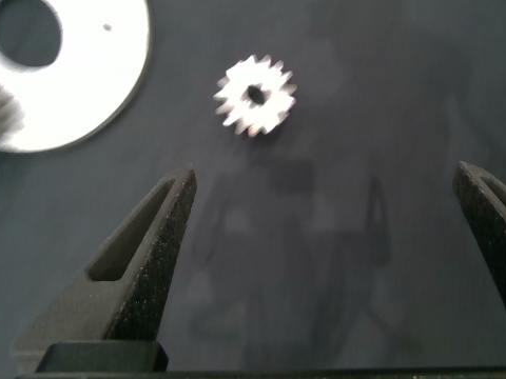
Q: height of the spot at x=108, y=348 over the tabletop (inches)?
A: It's 6.4 inches up.
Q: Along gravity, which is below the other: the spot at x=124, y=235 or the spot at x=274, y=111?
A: The spot at x=274, y=111 is lower.
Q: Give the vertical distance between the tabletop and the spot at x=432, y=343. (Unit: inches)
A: Its height is 0.0 inches.
